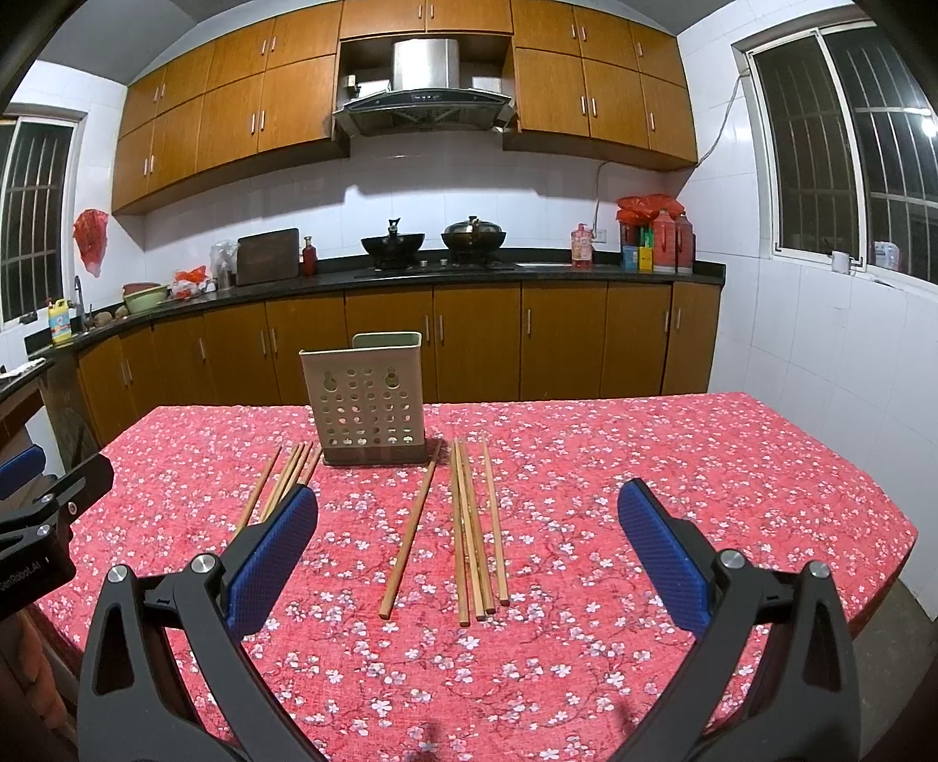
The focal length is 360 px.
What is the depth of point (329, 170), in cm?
171.8
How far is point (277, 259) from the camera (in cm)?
179.8
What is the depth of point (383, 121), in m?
1.466
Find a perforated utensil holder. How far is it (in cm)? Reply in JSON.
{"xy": [366, 390], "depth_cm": 37.9}
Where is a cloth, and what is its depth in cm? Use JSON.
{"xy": [564, 670], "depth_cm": 17.2}
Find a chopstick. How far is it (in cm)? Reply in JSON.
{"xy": [388, 599], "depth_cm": 23.1}
